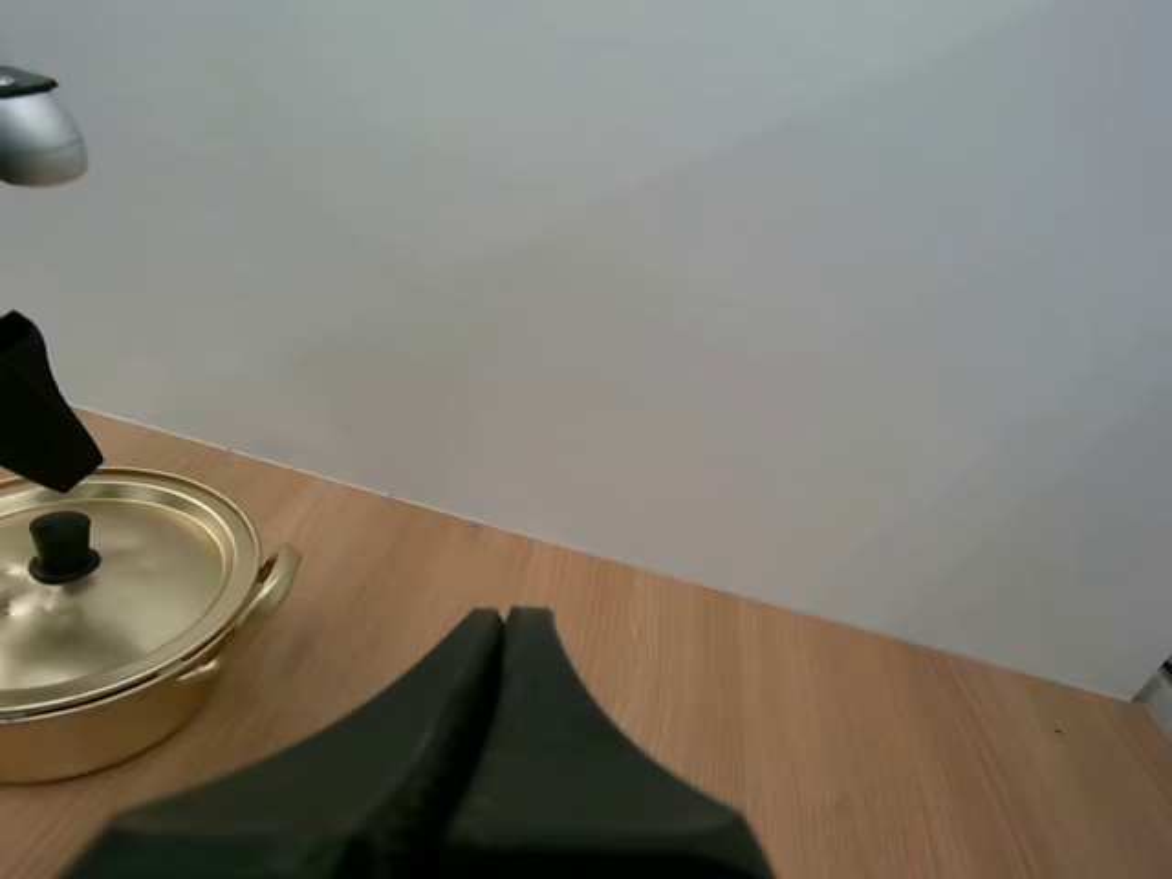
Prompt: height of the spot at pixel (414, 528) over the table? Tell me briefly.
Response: Its height is 0 centimeters.

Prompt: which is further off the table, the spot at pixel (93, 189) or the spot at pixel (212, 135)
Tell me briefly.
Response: The spot at pixel (212, 135) is higher.

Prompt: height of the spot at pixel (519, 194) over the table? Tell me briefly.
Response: Its height is 25 centimeters.

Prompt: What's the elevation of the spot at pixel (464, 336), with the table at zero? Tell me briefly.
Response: Its height is 15 centimeters.

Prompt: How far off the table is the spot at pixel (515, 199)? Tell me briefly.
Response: Its height is 25 centimeters.

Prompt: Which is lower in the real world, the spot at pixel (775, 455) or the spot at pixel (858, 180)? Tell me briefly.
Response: It's the spot at pixel (775, 455).

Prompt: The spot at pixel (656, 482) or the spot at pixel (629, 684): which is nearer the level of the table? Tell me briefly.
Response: It's the spot at pixel (629, 684).

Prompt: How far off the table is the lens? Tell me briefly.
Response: The camera is at 34 centimeters.

